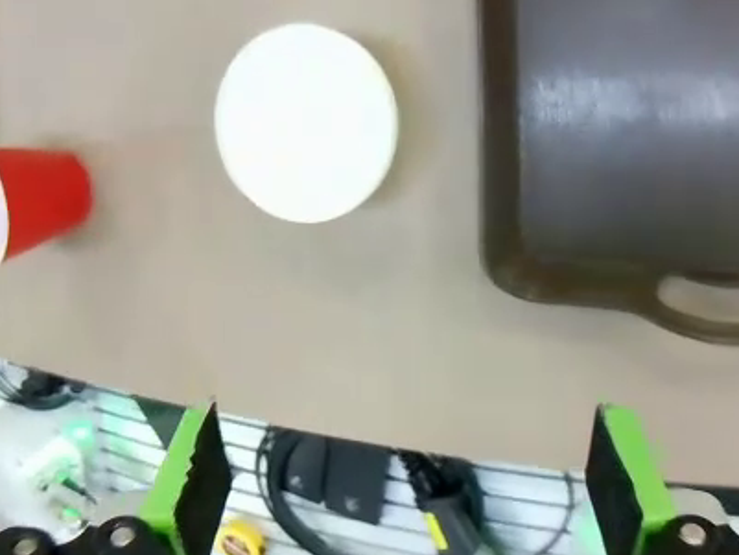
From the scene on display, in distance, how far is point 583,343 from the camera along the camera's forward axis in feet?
1.28

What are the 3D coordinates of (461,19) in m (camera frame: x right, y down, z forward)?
(0.053, -0.150, 0.367)

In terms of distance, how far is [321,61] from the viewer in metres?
0.36

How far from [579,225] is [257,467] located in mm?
458

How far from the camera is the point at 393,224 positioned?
1.373 feet

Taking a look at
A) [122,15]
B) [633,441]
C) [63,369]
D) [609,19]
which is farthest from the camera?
[63,369]

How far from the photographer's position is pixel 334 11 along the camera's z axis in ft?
1.30

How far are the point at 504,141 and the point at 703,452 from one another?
23.3cm

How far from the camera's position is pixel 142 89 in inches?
18.51

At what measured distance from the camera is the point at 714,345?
360 mm

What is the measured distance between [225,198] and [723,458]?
0.38 metres

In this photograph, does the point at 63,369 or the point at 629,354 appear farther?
the point at 63,369

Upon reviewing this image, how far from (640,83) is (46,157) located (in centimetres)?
42.7

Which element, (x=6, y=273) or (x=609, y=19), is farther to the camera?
(x=6, y=273)

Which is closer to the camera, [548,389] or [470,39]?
[470,39]

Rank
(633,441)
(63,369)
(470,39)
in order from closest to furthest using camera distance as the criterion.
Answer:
(633,441)
(470,39)
(63,369)

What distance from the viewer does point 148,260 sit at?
0.51 meters

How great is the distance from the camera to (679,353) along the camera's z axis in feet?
1.21

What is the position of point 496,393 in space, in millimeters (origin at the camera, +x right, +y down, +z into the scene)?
(81, 75, 422)

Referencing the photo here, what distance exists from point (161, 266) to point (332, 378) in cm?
16.2

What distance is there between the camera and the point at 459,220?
1.317 feet

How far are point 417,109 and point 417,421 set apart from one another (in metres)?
0.21

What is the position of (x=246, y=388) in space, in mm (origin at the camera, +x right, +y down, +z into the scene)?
(-94, 85, 502)
